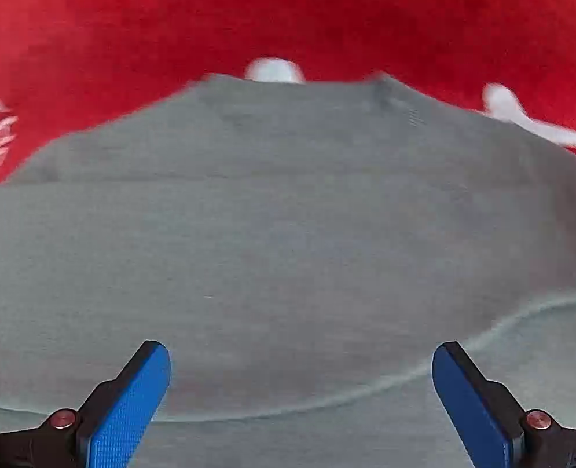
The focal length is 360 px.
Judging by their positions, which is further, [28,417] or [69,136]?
[69,136]

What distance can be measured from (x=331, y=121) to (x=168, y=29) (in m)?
0.138

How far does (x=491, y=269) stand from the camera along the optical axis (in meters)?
0.173

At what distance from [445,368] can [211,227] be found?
0.132m

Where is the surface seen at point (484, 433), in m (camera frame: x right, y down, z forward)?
(0.048, 0.049, 0.068)

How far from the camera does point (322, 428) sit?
0.146 meters

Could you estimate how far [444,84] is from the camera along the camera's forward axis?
250 millimetres

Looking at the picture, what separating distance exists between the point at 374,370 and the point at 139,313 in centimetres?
11.9

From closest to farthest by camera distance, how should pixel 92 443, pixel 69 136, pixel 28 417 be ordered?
pixel 92 443 → pixel 28 417 → pixel 69 136

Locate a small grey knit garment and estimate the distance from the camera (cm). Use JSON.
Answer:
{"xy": [273, 245], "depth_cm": 17.9}

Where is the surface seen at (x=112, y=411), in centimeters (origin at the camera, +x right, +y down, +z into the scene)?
(-4.3, 4.3, 7.1)

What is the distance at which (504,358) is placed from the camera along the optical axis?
15.7cm

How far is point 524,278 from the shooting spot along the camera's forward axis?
171 mm

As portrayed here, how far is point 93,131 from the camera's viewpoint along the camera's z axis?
0.212m

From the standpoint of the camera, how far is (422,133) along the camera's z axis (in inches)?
8.05

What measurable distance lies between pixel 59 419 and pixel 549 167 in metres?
0.287

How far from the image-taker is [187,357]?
0.520ft
